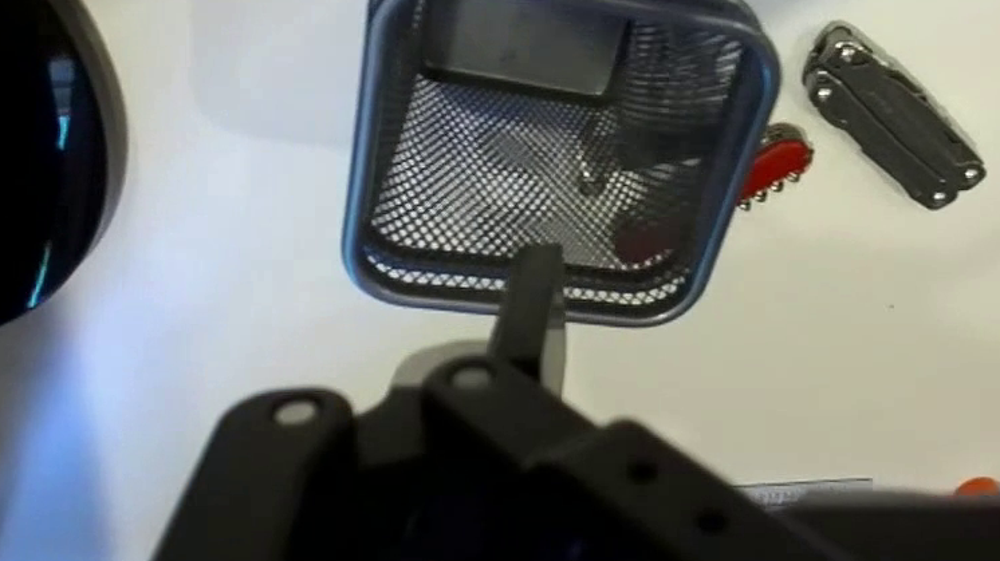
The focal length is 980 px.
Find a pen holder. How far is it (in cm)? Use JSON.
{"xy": [574, 71], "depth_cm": 36.7}
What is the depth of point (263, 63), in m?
0.350
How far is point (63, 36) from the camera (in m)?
0.315
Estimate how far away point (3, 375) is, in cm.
40.7
